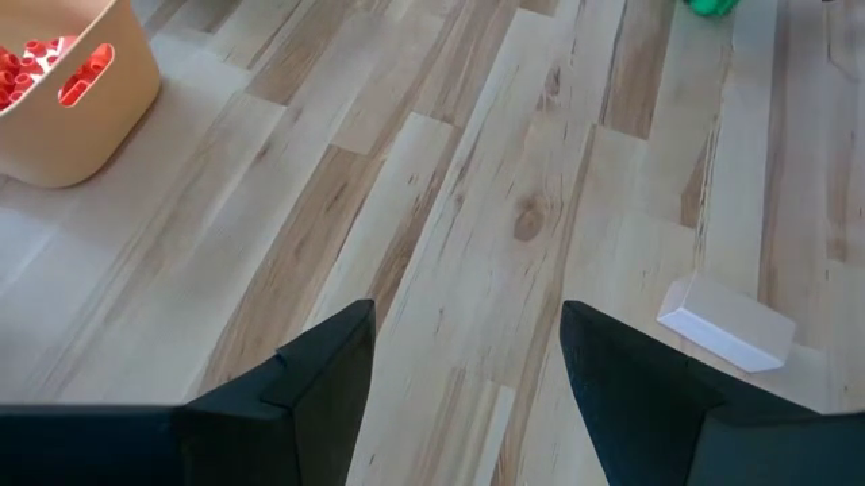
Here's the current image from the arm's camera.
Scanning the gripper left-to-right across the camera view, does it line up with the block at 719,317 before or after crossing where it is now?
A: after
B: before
A
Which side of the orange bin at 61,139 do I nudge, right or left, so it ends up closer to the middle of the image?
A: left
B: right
A
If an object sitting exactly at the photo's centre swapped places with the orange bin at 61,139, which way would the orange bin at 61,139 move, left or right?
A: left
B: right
B
